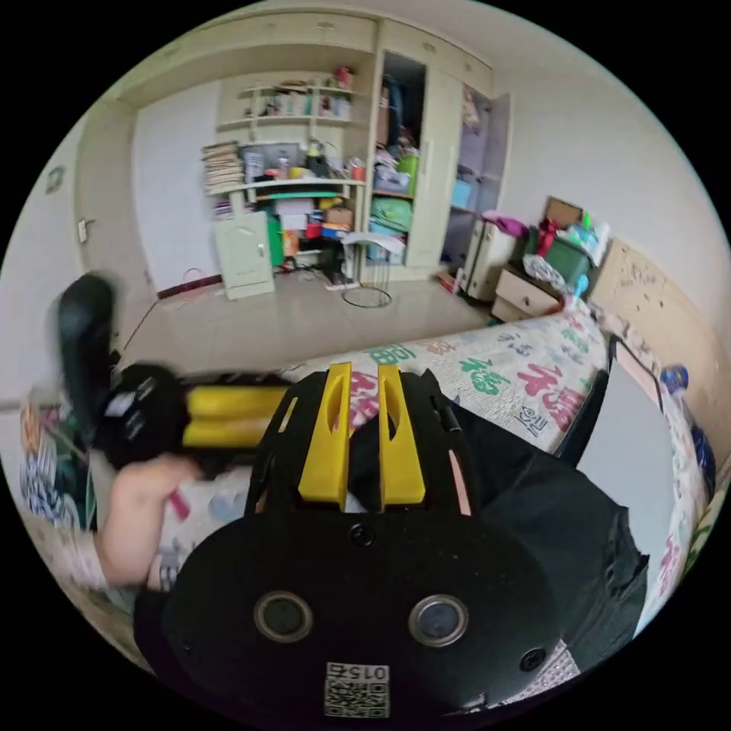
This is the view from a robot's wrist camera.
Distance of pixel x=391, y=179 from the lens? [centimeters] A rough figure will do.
205 cm
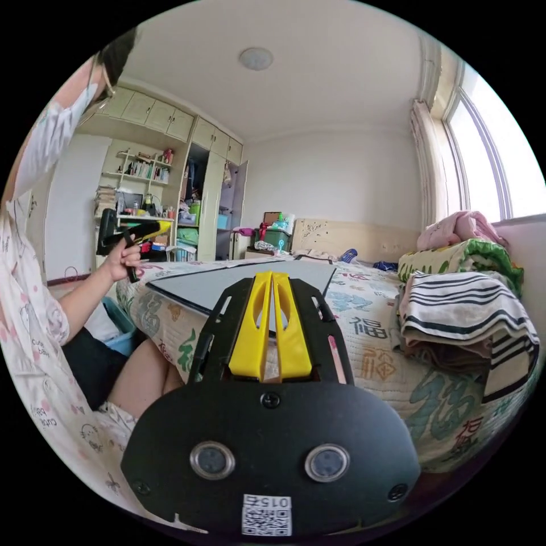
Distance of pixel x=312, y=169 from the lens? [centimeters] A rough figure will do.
347 cm
